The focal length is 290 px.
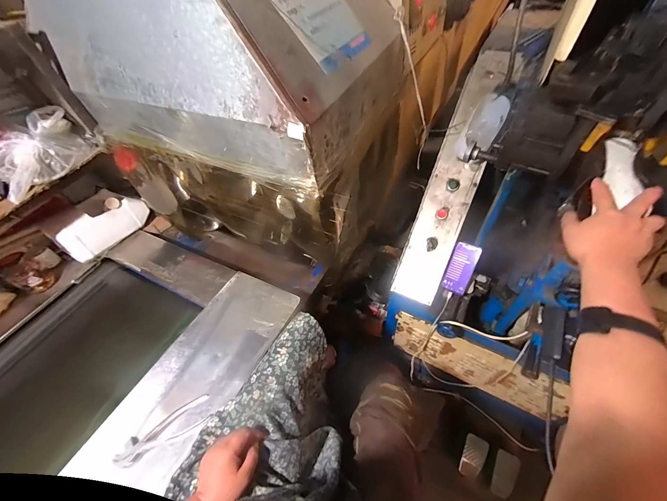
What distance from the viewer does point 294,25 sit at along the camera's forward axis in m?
0.53

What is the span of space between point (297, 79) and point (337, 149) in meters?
0.16

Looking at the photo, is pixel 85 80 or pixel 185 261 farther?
pixel 185 261

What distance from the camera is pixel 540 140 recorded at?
0.56m

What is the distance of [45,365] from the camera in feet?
2.45

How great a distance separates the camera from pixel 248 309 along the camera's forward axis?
747mm

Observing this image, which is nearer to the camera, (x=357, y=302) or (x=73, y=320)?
(x=73, y=320)

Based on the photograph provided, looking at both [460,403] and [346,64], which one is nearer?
[346,64]

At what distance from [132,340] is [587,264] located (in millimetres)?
1013

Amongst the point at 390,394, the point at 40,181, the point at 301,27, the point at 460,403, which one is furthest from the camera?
the point at 460,403

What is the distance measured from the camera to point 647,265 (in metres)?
0.65

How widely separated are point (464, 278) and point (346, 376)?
2.173ft

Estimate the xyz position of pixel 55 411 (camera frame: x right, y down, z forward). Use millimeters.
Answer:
(-705, 408, 733)

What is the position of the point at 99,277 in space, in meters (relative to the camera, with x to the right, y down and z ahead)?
(-0.744, 0.086, 0.921)

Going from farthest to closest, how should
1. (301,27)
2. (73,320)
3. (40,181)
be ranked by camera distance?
(73,320)
(40,181)
(301,27)

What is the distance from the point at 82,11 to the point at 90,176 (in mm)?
665

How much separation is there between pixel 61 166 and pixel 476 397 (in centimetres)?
158.1

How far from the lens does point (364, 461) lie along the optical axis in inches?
22.23

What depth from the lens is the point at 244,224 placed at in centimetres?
96.3

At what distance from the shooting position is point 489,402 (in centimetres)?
112.3

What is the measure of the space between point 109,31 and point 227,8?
1.128 ft

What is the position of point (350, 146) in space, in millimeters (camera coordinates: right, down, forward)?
(40, -243, 679)

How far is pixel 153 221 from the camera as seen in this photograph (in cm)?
106.4
